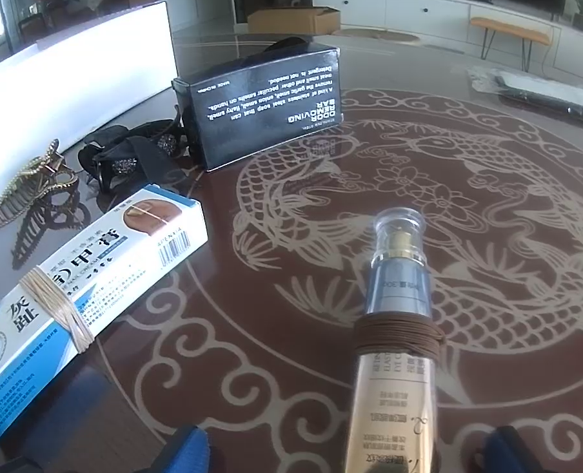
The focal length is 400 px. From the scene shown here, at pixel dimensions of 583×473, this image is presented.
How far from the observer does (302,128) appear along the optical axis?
26.3 cm

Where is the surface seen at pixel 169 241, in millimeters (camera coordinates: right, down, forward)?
(-53, 1, 170)

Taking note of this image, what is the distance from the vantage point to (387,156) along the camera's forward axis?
0.784ft

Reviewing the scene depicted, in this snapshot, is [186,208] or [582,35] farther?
[582,35]

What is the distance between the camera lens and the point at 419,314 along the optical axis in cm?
11.7

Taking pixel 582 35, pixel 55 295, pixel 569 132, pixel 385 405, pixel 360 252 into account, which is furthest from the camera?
pixel 582 35

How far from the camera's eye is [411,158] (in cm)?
23.6

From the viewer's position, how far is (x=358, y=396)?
0.348 feet

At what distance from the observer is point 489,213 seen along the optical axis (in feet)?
0.625

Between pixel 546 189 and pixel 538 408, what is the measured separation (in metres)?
0.152

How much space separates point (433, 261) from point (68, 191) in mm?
253

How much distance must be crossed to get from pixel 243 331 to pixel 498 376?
97mm

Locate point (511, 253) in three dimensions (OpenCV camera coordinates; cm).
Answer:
(10.2, 0.4, 16.7)

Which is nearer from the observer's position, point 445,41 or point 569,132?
point 569,132

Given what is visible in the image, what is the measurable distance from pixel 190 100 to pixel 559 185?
228 mm

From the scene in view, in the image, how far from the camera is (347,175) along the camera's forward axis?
224mm

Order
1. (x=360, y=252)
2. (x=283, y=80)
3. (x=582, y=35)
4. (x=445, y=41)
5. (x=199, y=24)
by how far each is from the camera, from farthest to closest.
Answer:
(x=199, y=24)
(x=445, y=41)
(x=582, y=35)
(x=283, y=80)
(x=360, y=252)

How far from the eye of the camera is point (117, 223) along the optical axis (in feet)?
0.565

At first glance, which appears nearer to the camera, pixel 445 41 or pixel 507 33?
pixel 507 33

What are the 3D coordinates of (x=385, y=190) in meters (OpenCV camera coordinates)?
(0.050, -0.026, 0.211)

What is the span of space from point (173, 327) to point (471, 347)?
11.7cm

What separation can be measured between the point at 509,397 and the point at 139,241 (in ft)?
0.510

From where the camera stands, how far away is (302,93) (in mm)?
247
